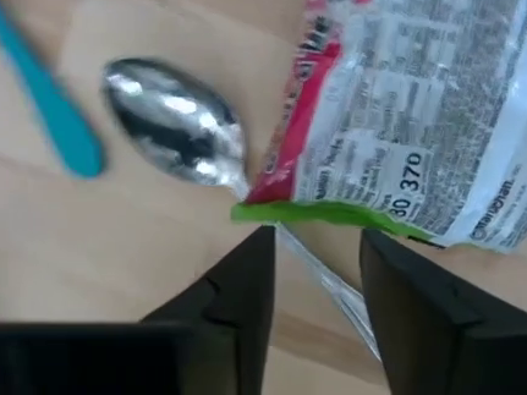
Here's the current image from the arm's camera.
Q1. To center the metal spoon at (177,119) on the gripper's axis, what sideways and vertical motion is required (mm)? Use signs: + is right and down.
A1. (-49, -25)

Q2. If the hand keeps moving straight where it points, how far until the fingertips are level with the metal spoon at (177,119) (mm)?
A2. 47

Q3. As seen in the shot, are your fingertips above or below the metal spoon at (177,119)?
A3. below

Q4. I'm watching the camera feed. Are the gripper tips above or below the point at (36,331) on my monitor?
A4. above

